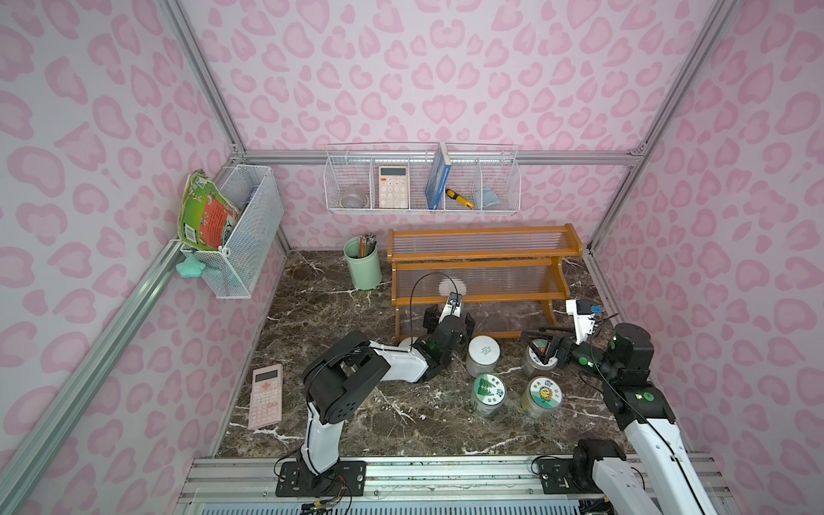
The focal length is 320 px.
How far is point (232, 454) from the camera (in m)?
0.79
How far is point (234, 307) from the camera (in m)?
0.98
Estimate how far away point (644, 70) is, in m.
0.81
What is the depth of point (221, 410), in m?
0.88
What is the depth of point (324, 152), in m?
0.92
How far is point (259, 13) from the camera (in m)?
0.73
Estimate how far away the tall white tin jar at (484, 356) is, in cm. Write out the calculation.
True size ≈ 8.2 cm
Opposite edges: (468, 356), (499, 356)
Apparent size = 499 − 468 = 31 px
Depth = focal length × true size ÷ apparent size = 320 × 8.2 ÷ 31 = 84.6 cm
